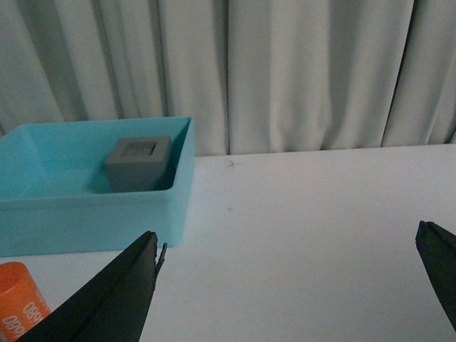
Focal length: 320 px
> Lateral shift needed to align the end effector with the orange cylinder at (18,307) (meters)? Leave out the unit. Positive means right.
-0.236
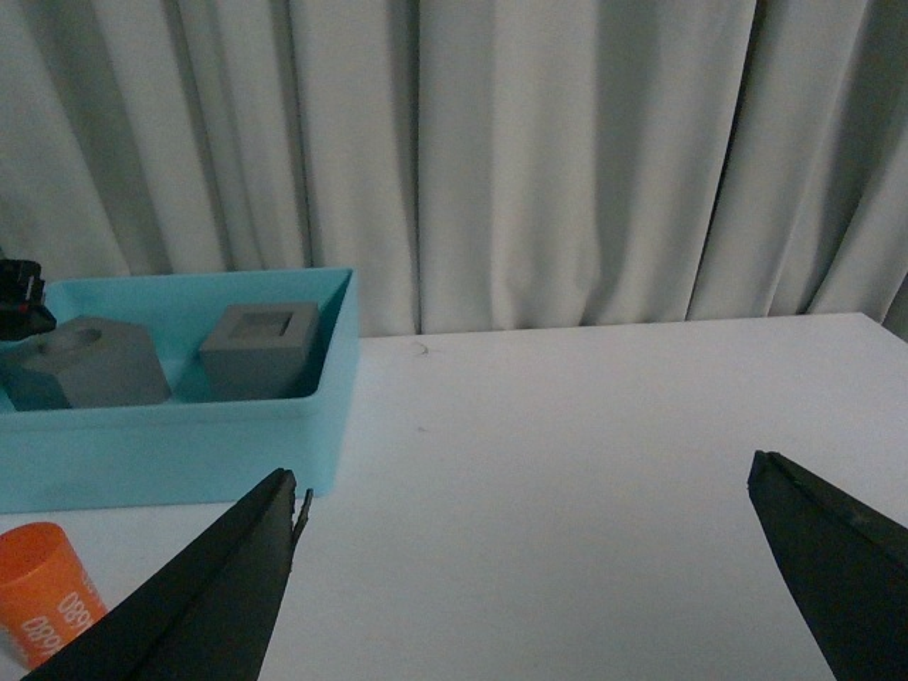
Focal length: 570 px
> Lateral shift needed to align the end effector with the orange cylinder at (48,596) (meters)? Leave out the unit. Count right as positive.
-0.235
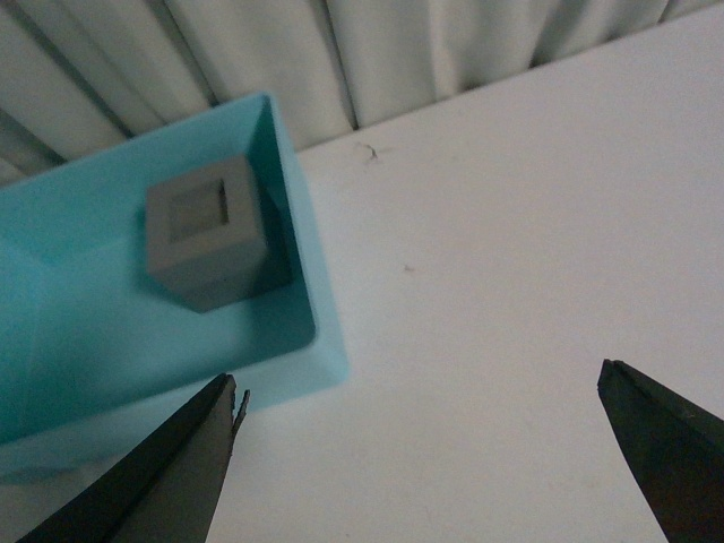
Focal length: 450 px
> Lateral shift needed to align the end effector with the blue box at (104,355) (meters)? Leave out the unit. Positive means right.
-0.250
